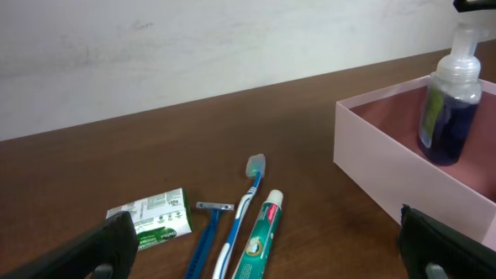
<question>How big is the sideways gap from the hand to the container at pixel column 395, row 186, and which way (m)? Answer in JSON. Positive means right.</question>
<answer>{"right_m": 0.127}</answer>
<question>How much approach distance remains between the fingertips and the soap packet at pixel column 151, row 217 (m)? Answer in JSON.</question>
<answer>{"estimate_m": 0.147}</answer>
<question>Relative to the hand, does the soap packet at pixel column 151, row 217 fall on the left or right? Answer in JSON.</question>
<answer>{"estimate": "left"}</answer>
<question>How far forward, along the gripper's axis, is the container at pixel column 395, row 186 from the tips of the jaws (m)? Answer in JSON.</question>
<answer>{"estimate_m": 0.148}</answer>
